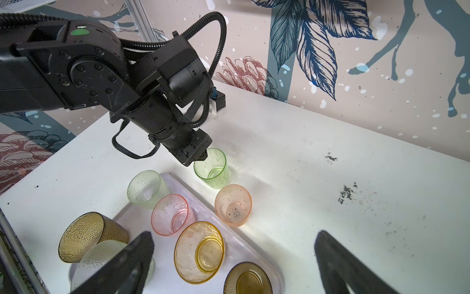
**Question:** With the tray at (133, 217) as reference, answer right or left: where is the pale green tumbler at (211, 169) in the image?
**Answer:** Right.

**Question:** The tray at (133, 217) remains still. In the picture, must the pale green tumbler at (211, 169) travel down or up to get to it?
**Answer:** Down.

